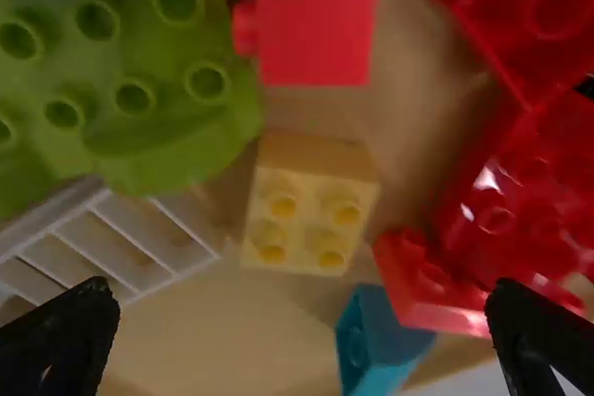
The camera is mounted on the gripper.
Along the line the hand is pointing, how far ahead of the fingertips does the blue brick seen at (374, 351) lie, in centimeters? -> Around 2.1 centimeters to go.
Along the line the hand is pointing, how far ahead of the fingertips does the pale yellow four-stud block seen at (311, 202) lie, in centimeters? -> Around 1.8 centimeters to go.
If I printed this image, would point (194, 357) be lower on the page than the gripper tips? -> Yep.
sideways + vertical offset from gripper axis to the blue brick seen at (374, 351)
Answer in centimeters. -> It's 2.6 centimeters to the right and 4.6 centimeters down in the gripper's frame.
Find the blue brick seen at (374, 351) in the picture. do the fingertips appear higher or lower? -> In the picture, the fingertips appear higher than the blue brick seen at (374, 351).
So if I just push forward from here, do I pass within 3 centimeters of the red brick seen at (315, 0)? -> Nope.
